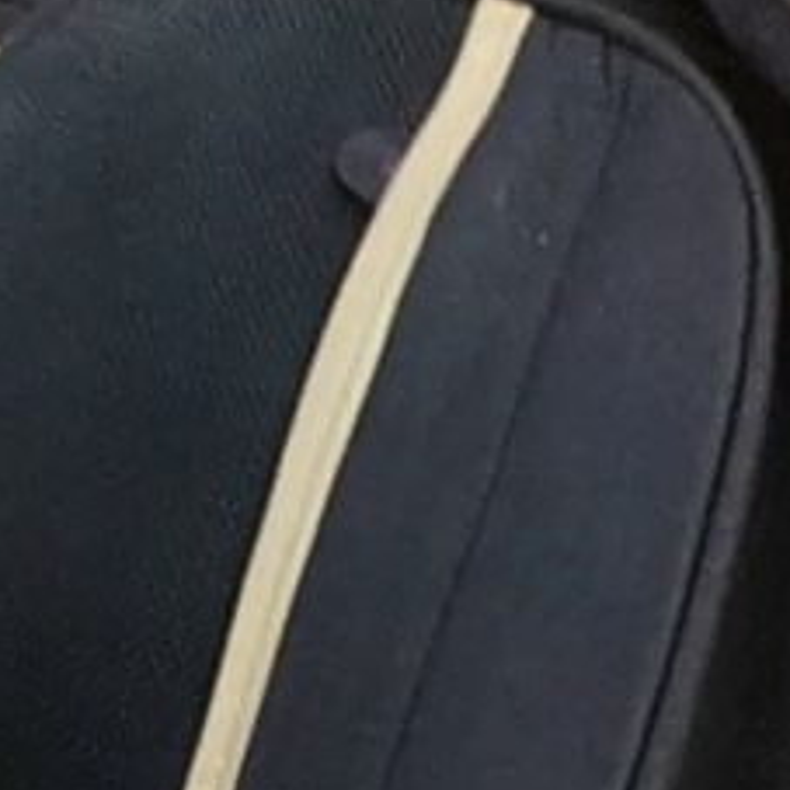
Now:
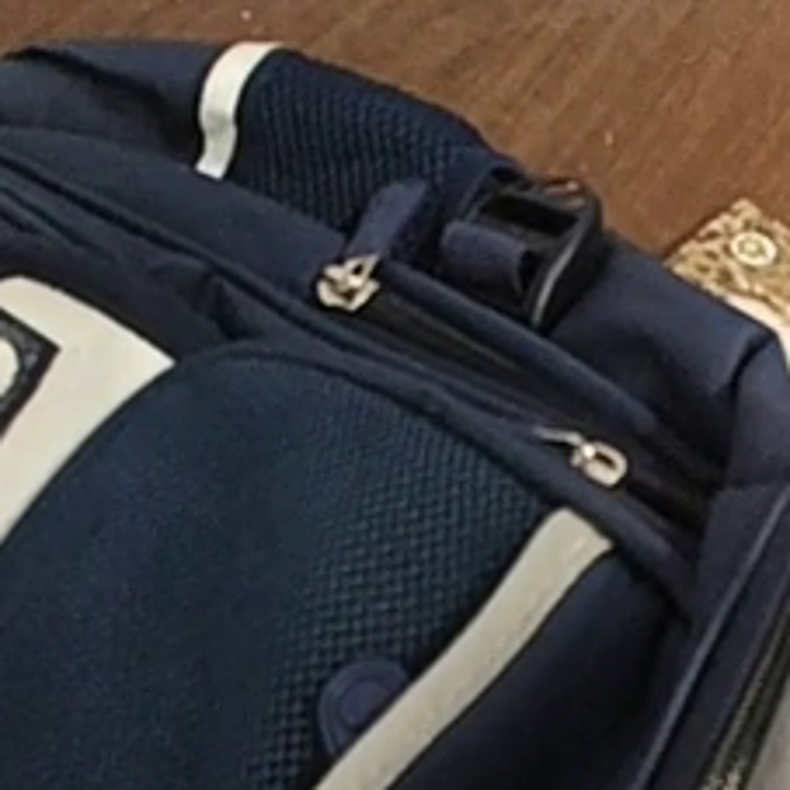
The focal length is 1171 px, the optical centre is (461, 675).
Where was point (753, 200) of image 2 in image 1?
out of view
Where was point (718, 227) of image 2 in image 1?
out of view
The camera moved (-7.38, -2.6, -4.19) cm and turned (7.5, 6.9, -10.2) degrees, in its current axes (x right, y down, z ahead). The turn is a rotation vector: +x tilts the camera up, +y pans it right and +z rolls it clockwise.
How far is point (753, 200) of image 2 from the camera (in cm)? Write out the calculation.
In image 1: out of view, so can't triangulate
Depth by eye ≈ 32.6 cm
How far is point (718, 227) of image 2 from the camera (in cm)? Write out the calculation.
In image 1: out of view, so can't triangulate
Depth by eye ≈ 32.1 cm
